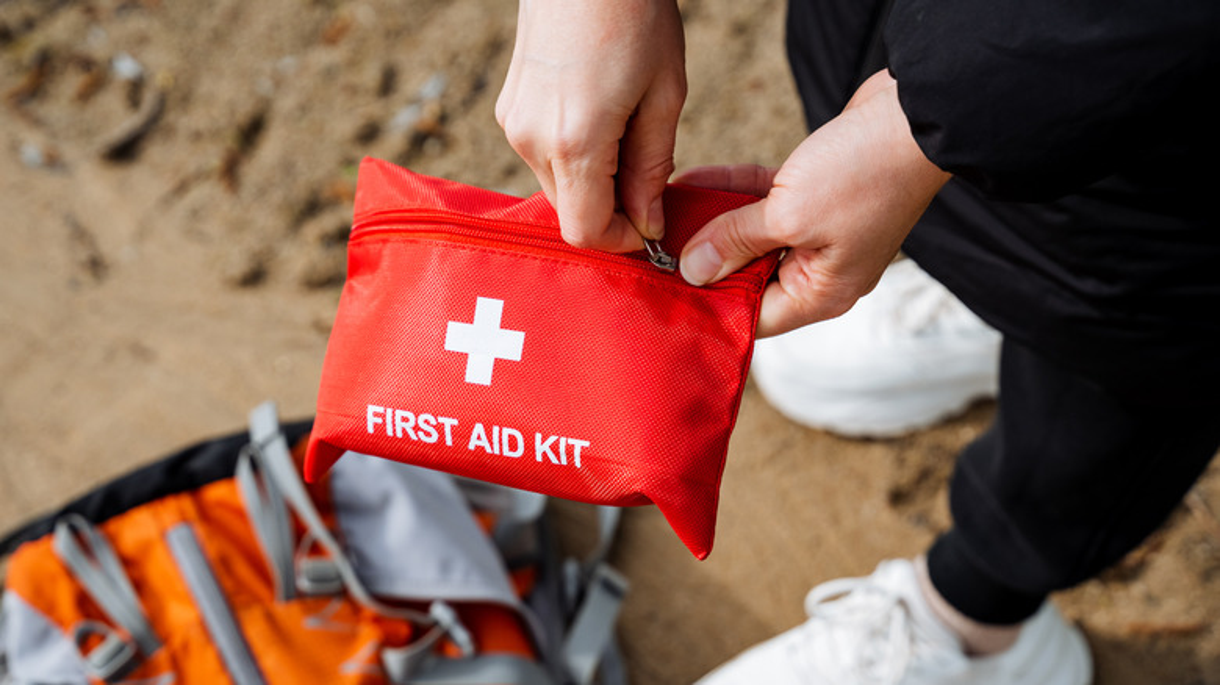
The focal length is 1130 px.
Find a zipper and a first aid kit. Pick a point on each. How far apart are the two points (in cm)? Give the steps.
Zipper: pixel (529, 238), depth ≈ 51.3 cm
First aid kit: pixel (535, 347), depth ≈ 50.0 cm
Offset across the image ≈ 5.0 cm
Depth offset = 51.3 − 50.0 = 1.3 cm
Straight-line distance = √(offset across the image² + depth offset²) = √(5.0² + 1.3²) = 5.2 cm
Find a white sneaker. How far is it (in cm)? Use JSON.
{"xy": [882, 360], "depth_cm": 86.6}
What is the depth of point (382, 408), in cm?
51.3
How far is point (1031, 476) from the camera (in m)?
0.617
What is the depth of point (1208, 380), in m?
0.512
